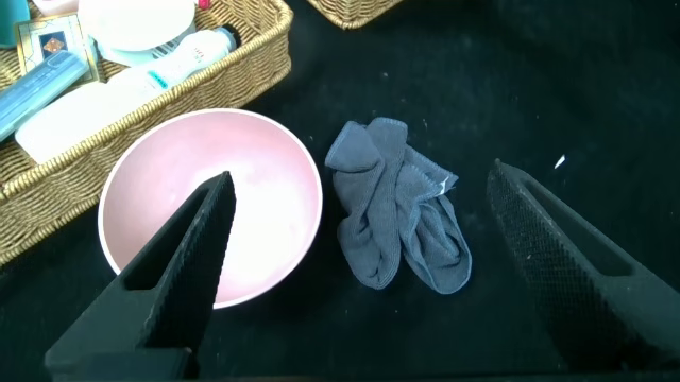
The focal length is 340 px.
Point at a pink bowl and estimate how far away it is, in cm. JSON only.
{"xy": [266, 202], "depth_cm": 29.9}
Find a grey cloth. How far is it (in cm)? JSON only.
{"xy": [398, 207], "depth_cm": 26.1}
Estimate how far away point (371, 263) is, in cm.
27.0
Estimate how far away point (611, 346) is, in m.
0.069
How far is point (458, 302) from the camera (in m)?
0.285
